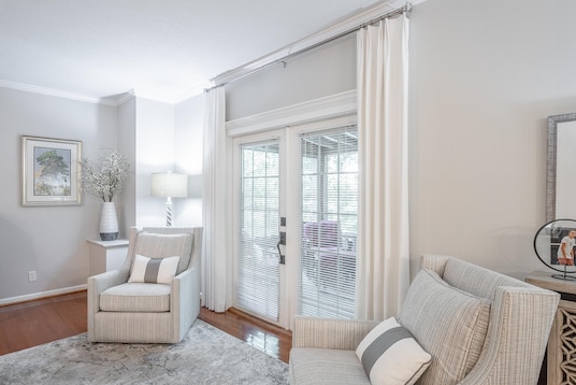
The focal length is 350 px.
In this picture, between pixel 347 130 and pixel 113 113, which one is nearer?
pixel 347 130

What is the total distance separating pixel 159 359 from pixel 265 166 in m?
1.94

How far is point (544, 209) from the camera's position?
1929 millimetres

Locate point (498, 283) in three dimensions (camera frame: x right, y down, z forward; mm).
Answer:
(902, 391, 1554)

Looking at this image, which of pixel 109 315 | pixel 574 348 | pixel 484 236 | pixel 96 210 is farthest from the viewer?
pixel 96 210

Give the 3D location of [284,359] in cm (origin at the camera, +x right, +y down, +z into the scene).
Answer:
(-3, 130, 271)

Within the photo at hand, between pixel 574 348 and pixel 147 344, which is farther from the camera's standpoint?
pixel 147 344

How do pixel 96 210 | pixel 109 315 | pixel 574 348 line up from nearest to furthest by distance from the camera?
pixel 574 348, pixel 109 315, pixel 96 210

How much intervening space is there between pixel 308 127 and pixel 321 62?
55 centimetres

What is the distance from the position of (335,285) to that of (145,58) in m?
2.74

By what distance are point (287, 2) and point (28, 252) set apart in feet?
13.3

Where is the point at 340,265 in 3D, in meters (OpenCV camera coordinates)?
(0.43, 0.60, 2.92)

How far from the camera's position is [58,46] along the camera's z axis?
9.67 feet

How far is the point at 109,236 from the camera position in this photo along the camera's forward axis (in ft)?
13.9

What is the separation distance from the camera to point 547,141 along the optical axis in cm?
189

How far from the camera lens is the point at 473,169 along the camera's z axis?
217cm

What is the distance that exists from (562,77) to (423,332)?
1.49 metres

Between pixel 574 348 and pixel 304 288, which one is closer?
pixel 574 348

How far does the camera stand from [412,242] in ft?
7.93

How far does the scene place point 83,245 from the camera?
446 cm

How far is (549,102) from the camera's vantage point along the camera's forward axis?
6.26 feet

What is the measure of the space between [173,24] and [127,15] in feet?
1.08

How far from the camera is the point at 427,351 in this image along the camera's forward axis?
4.87 ft
